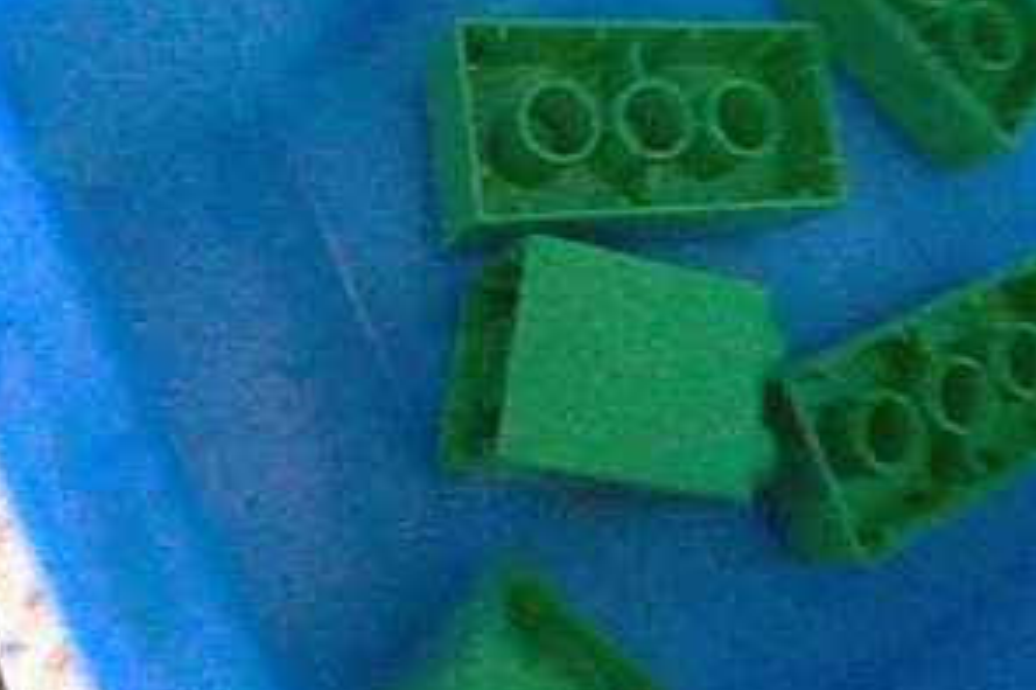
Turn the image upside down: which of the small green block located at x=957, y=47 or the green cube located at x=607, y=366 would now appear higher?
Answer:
the green cube
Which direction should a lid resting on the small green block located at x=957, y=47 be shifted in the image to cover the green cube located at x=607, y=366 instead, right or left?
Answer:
left
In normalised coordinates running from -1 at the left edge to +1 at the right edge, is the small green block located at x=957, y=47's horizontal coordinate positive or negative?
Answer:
positive
